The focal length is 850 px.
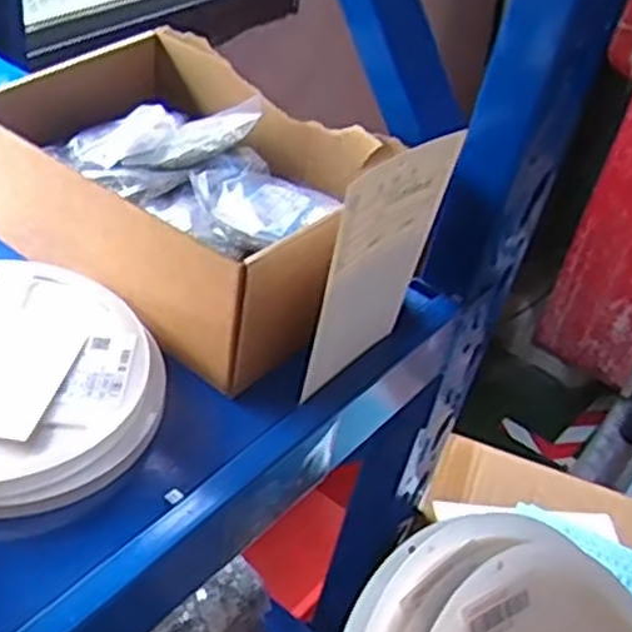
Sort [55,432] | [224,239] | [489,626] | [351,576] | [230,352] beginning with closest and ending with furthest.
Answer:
[489,626] → [55,432] → [230,352] → [224,239] → [351,576]

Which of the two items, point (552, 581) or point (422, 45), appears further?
point (422, 45)

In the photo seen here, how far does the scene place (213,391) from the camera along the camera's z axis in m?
0.499

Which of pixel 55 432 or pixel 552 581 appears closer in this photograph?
pixel 552 581

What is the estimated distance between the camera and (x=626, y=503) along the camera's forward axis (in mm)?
890

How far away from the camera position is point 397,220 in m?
0.481

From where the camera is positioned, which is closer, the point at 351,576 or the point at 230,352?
the point at 230,352

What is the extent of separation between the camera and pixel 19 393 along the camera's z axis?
440mm

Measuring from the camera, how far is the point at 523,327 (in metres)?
2.388

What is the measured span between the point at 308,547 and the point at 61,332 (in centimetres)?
139.2

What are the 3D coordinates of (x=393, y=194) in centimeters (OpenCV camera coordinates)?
(3.9, -6.2, 45.9)

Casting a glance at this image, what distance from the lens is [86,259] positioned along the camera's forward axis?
523mm

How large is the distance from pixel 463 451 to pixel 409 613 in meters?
0.604

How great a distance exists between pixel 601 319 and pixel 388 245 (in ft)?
5.566

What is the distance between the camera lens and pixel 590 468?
6.496ft

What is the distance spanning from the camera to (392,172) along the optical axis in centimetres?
44.1

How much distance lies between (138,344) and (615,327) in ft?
5.724

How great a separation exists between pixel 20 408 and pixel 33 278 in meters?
0.121

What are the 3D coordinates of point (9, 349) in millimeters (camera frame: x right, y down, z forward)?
(-174, 19, 468)

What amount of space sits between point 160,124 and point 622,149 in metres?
1.467

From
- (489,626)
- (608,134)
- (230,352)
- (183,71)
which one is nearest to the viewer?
(489,626)

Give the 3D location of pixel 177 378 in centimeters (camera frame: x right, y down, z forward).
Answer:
(-8.4, 3.8, 50.5)

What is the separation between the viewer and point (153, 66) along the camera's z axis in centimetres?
66.2
